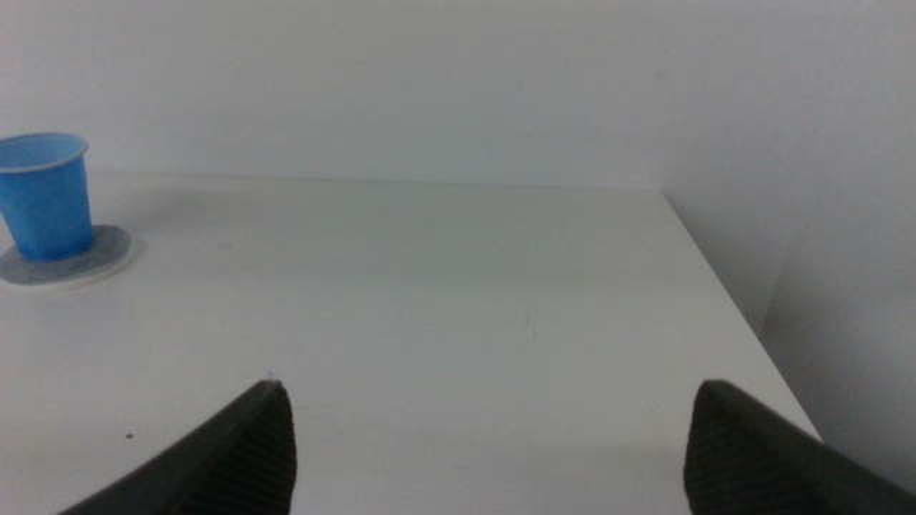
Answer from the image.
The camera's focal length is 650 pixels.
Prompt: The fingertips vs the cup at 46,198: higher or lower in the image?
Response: lower

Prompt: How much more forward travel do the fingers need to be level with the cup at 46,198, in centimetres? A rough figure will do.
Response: 33 centimeters

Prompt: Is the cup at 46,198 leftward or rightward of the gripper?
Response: left

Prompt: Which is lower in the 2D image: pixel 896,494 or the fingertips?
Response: pixel 896,494

